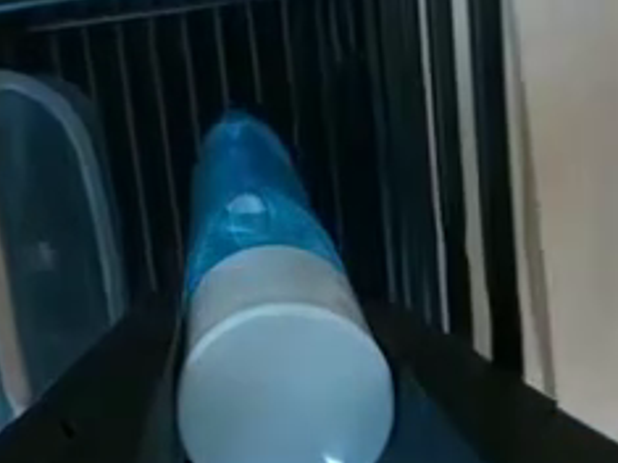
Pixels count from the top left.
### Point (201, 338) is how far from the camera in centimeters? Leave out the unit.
8.8

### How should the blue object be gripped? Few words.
Gently, around its sides

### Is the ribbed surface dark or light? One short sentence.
The ribbed surface is dark.

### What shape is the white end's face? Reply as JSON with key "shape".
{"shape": "round"}

